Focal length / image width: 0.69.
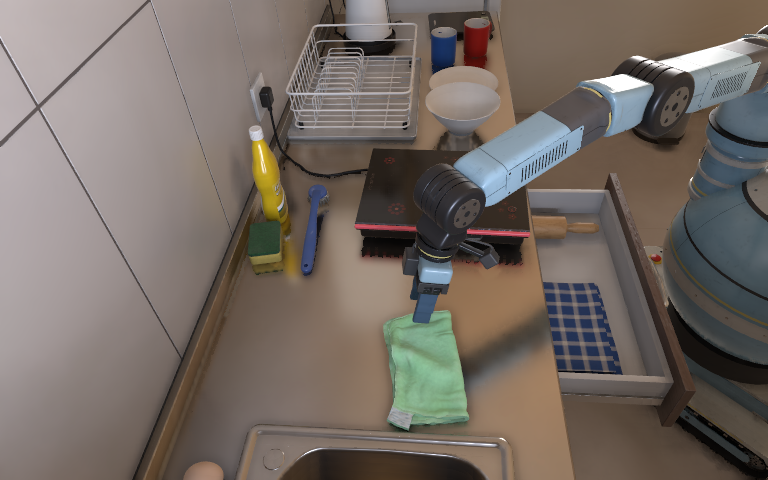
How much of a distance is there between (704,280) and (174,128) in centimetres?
125.3

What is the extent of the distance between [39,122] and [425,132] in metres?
0.981

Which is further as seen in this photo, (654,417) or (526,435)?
(654,417)

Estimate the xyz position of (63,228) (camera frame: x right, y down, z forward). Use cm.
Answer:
(-36.4, -1.3, 60.6)

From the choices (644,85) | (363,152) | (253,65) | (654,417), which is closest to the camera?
(644,85)

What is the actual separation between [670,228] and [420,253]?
100.0 centimetres

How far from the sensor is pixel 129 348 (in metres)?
0.743

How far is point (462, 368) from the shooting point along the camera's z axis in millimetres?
897

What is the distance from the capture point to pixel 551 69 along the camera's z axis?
8.975 feet

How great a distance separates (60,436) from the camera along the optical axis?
608mm

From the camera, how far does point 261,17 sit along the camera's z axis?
4.139 feet

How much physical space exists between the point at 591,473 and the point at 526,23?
2.017 meters

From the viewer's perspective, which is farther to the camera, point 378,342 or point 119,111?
point 378,342

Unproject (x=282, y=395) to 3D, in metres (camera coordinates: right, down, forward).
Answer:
(-0.167, 0.256, 0.879)

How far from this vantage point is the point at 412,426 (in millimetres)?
829

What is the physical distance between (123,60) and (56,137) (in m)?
0.175

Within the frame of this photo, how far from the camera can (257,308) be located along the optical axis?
1.013 m

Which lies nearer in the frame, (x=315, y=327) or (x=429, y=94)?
(x=315, y=327)

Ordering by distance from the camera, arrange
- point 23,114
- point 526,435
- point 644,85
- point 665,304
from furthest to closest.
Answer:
point 665,304, point 644,85, point 526,435, point 23,114

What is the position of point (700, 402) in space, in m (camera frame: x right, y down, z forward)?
(0.907, 0.466, 1.528)

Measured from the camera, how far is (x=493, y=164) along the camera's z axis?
0.775 m

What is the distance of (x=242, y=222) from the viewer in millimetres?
1137

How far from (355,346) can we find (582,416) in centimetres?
105.1
